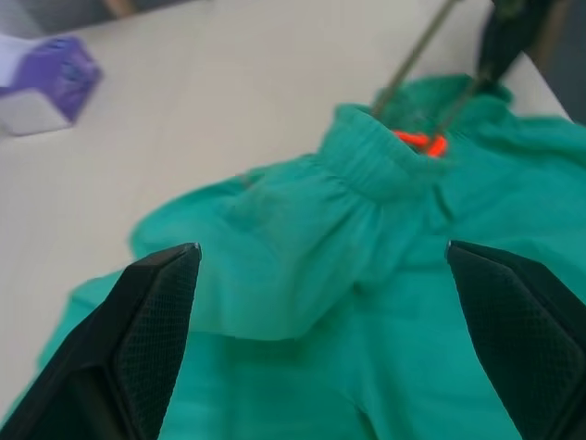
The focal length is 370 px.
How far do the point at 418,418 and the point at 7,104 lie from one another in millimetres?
571

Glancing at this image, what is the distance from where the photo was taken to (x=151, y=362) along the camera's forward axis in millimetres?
69

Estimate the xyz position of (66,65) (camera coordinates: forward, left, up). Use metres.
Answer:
(0.476, 0.297, 0.203)

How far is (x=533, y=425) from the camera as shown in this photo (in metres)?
0.068

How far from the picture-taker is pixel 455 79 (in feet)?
1.016

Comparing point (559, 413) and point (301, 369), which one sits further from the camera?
point (301, 369)

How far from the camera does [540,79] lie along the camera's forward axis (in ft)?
0.973

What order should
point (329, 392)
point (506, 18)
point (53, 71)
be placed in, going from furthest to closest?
point (53, 71) > point (506, 18) > point (329, 392)

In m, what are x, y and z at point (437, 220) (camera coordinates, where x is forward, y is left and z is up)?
(0.223, -0.089, -0.001)

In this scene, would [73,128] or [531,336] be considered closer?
[531,336]

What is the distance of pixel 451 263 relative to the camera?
0.335 ft

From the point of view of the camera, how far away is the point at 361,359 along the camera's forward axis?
0.187 m

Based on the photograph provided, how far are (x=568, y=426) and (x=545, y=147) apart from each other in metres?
0.248

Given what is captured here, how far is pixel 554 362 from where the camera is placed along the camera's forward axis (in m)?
0.062

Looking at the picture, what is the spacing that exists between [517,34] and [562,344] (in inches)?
11.26

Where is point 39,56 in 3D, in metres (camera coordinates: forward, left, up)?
(0.464, 0.324, 0.209)

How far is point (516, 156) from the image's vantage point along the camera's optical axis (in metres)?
0.260

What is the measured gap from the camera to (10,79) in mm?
444

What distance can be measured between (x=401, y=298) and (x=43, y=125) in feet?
1.677

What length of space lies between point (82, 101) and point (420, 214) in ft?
1.578

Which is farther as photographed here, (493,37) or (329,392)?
(493,37)

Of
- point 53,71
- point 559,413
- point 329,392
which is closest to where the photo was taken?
point 559,413
